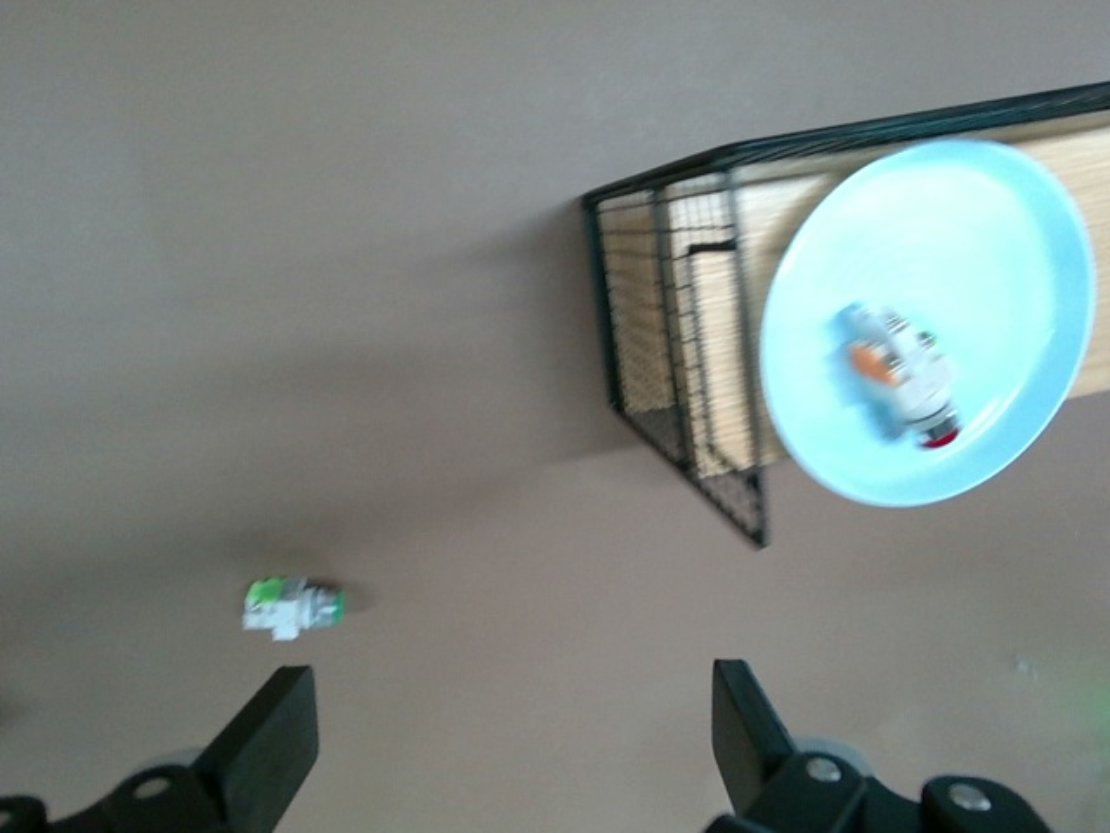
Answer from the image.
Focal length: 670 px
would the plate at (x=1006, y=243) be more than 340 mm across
no
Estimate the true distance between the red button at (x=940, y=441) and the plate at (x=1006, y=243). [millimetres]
109
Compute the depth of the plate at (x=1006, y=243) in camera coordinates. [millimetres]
345
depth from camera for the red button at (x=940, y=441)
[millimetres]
339
